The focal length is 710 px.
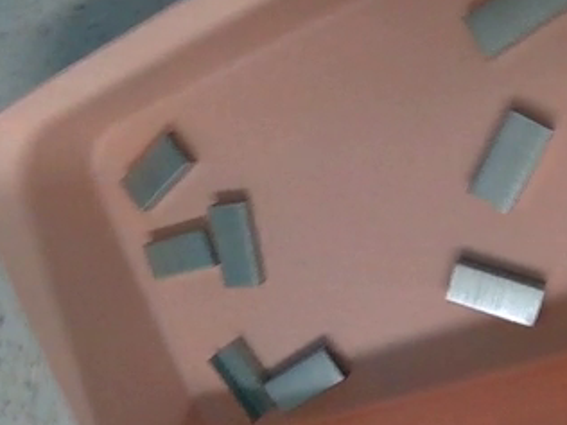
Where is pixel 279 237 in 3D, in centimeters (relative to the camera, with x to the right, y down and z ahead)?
(-0.1, 0.8, 22.2)

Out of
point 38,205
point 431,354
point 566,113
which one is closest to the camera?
point 566,113

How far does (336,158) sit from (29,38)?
0.116 meters

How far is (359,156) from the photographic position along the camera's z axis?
0.204m

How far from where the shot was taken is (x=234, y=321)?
23.5 centimetres

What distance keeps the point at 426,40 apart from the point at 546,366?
9.7 cm

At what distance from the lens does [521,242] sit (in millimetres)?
190

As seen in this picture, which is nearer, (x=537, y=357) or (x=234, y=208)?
(x=537, y=357)

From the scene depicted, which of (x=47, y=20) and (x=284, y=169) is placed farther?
(x=47, y=20)

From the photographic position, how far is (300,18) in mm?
203

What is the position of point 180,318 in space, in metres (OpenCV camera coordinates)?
(-0.034, 0.036, 0.244)

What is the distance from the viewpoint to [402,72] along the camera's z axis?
0.195m

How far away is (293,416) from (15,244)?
0.329ft

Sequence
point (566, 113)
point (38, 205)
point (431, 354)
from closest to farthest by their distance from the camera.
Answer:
point (566, 113) → point (431, 354) → point (38, 205)

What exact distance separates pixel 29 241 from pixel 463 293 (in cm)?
13.0

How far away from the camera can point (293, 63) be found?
8.20 inches

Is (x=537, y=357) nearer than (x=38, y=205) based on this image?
Yes

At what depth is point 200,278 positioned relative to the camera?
0.238 metres

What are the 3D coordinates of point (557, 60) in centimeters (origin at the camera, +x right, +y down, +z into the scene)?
(7.1, -4.0, 17.7)

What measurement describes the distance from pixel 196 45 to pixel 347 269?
0.077 meters

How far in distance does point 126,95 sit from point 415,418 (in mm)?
131

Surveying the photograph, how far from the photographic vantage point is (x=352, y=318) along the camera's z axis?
21.7 cm

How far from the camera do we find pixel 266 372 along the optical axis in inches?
9.24
